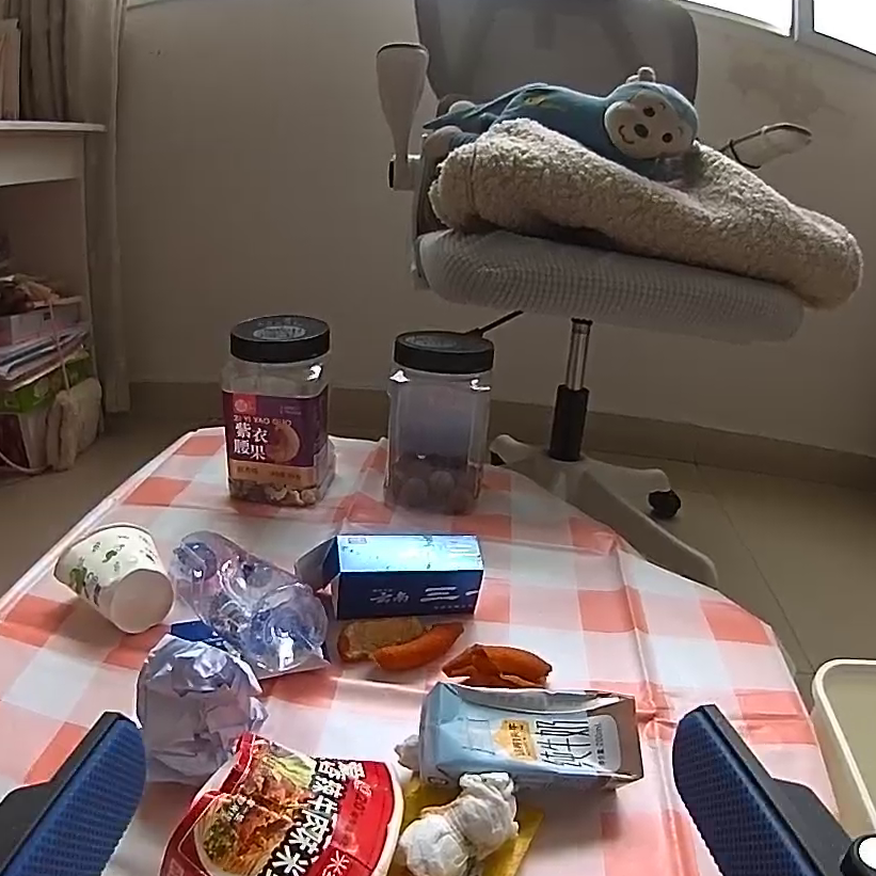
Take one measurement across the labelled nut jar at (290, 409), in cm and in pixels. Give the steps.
Real size: about 10.0 cm
Endpoints: (222, 411), (328, 409)
Size in the image = sqrt((328 - 222)^2 + (411 - 409)^2) = 106 px
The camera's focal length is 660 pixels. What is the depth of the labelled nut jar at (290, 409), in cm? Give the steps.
Distance = focal length * real size / size in the image = 660 * 10.0 / 106 = 62.3 cm
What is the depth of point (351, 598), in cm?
46.6
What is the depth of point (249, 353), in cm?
56.2
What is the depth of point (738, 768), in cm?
8.8
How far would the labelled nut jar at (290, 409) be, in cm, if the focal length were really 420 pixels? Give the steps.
Distance = focal length * real size / size in the image = 420 * 10.0 / 106 = 39.6 cm
